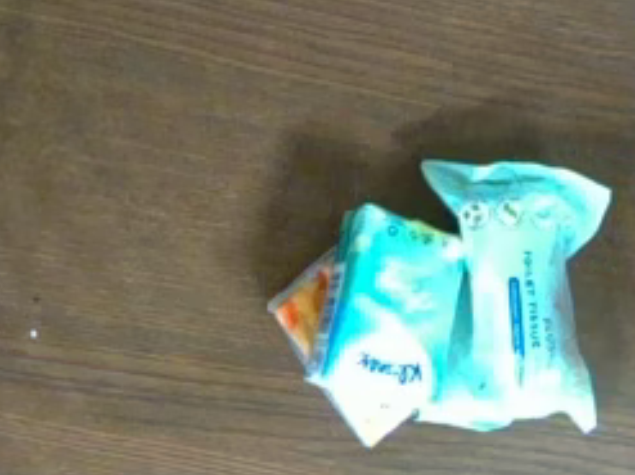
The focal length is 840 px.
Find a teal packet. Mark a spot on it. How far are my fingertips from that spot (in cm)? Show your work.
Where the fingertips would meet: pixel (280, 455), depth ≈ 9.5 cm
Teal packet: pixel (530, 209), depth ≈ 35.3 cm
Forward = object depth - fingertip depth = 35.3 - 9.5 = 25.8 cm
Right of the fingertips ≈ 10.3 cm
Down from the fingertips ≈ -1.3 cm
Straight-line distance = √(forward² + right² + down²) = √(25.8² + 10.3² + (-1.3)²) = 27.8 cm
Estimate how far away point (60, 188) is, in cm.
38.9
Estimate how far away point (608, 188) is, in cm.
39.7
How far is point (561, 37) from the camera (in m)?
0.402
